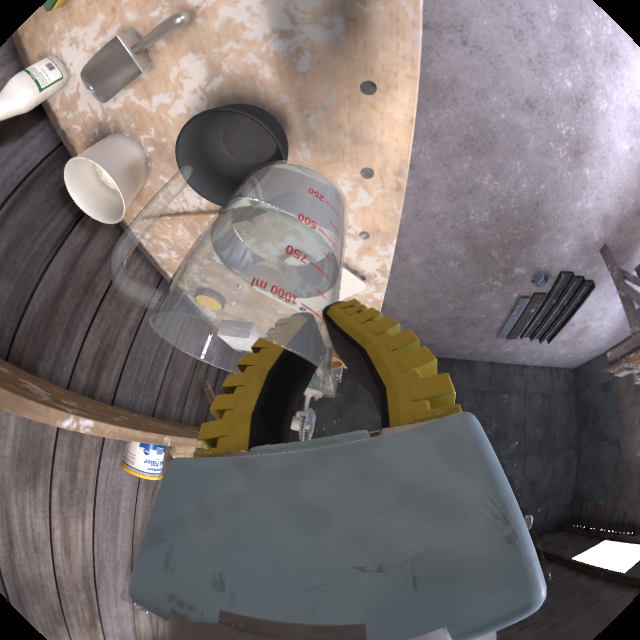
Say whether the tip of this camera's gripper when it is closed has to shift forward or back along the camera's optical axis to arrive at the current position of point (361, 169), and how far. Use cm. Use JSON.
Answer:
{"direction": "forward", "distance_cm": 15.1}

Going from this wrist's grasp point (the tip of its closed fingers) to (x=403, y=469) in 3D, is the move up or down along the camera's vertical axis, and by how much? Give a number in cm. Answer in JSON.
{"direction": "down", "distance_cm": 2.0}

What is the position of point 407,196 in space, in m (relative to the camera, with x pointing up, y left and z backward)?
(0.664, -0.470, -1.195)

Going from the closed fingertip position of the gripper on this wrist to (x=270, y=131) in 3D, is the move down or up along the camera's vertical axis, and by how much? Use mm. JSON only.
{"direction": "up", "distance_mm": 189}

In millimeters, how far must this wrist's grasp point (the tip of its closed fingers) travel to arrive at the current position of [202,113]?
245

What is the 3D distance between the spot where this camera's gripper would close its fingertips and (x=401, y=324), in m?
2.478

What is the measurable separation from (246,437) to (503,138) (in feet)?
4.531

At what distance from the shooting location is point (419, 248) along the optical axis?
4.989 feet

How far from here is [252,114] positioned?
0.593 feet

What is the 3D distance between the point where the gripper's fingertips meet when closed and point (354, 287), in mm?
383

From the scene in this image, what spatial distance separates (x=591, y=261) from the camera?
1050 mm

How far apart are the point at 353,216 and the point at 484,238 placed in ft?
4.533

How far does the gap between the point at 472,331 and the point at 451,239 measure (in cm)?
136.7

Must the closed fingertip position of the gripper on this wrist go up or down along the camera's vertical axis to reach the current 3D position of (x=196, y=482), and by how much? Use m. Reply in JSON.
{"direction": "down", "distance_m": 0.031}

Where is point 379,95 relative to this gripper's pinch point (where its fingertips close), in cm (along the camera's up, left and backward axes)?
(25.2, -6.3, -5.4)

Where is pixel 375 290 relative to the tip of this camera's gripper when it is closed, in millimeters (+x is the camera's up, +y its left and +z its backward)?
(71, -118, -396)

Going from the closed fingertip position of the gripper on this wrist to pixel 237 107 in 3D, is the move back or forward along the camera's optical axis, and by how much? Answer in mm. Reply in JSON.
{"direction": "forward", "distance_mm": 39}

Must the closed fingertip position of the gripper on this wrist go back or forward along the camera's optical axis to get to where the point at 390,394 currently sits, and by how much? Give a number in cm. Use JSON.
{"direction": "back", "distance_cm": 7.0}

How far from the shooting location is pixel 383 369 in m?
0.080

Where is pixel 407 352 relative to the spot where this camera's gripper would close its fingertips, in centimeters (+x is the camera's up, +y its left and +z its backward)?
(-0.5, -3.0, 5.3)
